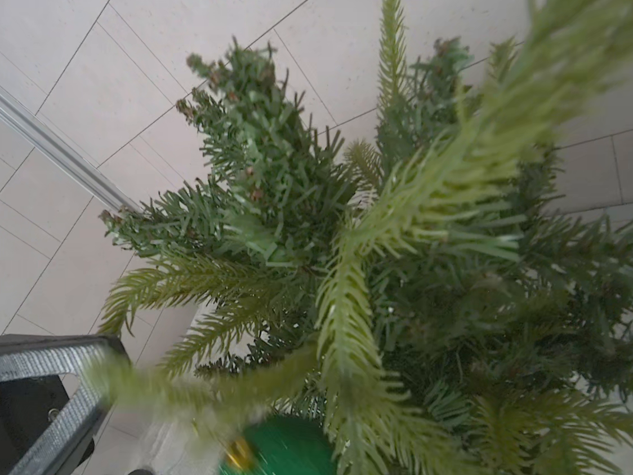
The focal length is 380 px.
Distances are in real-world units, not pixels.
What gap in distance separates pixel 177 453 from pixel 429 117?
2.146 feet

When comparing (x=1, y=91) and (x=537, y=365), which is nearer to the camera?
(x=537, y=365)

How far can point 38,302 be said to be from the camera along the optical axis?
0.622 meters

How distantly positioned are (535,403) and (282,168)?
145mm

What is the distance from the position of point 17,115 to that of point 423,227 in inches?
31.17

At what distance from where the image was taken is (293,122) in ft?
0.394

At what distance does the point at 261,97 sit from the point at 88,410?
0.106m

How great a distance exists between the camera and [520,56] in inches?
2.93

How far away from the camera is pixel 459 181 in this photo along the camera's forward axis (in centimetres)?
8.2

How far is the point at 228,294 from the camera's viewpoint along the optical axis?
164mm

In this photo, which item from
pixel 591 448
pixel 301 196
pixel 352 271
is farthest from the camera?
pixel 591 448

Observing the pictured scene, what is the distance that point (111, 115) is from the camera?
581mm

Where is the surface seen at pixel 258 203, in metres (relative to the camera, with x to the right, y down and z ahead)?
(-0.020, -0.010, 0.127)

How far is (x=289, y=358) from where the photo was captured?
6.17 inches

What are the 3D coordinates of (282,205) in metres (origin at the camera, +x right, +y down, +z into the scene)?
(-0.012, -0.009, 0.130)

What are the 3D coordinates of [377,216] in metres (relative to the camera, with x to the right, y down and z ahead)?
(0.016, -0.005, 0.112)

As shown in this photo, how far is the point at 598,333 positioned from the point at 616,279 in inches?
1.23

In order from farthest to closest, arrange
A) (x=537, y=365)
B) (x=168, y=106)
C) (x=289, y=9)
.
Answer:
(x=168, y=106) > (x=289, y=9) > (x=537, y=365)

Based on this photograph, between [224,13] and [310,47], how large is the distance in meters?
0.098

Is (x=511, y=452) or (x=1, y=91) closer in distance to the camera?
(x=511, y=452)

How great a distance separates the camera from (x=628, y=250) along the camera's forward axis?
0.163 metres

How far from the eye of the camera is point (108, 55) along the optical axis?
1.621 feet

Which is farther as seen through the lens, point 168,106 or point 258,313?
point 168,106
